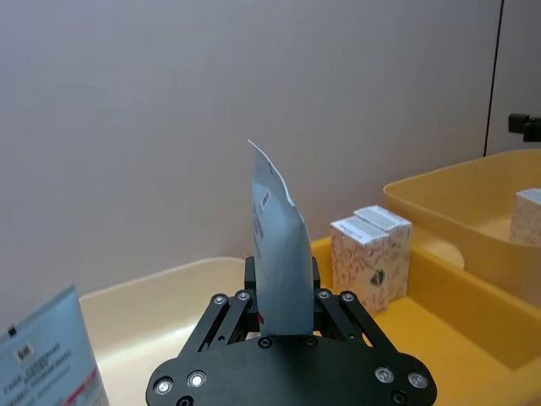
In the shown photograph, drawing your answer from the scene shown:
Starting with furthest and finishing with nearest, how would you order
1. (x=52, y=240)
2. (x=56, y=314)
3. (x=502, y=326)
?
(x=52, y=240) > (x=502, y=326) > (x=56, y=314)

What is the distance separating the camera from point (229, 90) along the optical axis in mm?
342

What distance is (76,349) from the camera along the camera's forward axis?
18.4cm

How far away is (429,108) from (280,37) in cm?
23.4

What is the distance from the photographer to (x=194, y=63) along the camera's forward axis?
32.2 centimetres

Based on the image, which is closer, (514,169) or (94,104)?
(94,104)

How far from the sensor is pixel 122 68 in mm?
301

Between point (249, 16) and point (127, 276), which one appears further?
point (127, 276)

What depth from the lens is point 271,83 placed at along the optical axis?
0.36 m

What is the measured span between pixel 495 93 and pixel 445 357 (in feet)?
1.26

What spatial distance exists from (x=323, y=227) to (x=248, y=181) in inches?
4.96

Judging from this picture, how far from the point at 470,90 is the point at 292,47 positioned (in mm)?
280

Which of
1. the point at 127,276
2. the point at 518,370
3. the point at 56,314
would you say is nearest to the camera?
the point at 56,314

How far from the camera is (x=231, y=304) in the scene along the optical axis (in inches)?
6.13

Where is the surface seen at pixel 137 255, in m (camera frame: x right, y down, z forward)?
(-0.144, 0.056, 0.361)

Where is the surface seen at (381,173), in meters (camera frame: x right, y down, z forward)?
(0.152, -0.042, 0.451)

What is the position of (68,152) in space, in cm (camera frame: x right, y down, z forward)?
(-18.7, -4.8, 30.6)

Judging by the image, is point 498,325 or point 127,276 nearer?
point 498,325

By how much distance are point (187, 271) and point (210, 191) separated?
0.311 feet

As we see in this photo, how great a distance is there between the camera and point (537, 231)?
0.39 metres

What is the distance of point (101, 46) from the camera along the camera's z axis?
29.0 cm

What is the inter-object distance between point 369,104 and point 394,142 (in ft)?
0.22

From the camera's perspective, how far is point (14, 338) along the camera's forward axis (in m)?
0.16
